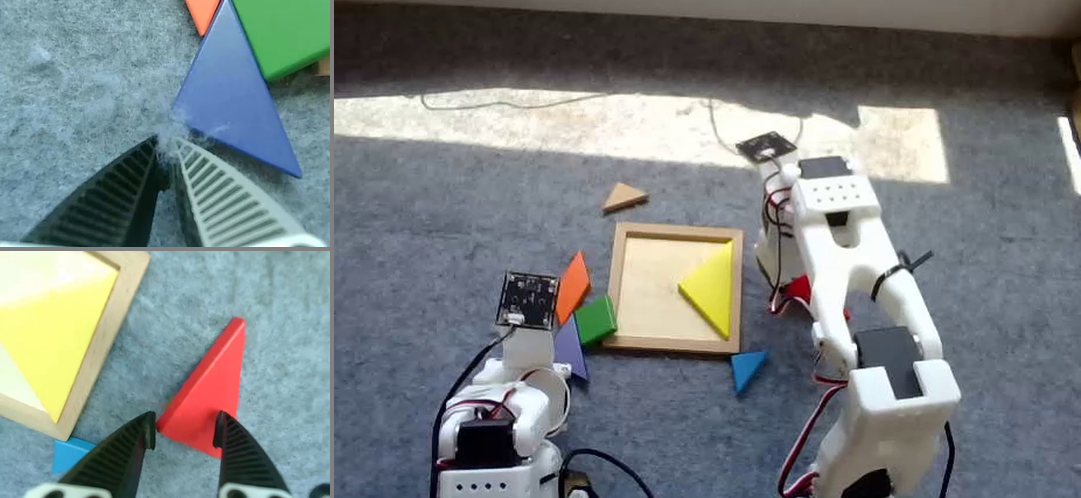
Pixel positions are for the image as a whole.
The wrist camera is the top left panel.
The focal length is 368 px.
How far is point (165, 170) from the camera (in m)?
0.120
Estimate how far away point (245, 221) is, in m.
0.085
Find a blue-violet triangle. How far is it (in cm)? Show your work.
Pixel: (233, 95)
Edge pixels: (179, 121), (265, 84)
Apparent size = sqrt((265 - 179)^2 + (121 - 84)^2) = 94 px
Actual size ≈ 3.1 cm
Depth = focal length * actual size / apparent size = 368 * 3.1 / 94 = 12.1 cm
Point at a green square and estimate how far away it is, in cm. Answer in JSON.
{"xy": [300, 6], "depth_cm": 11.5}
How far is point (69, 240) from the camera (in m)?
0.083
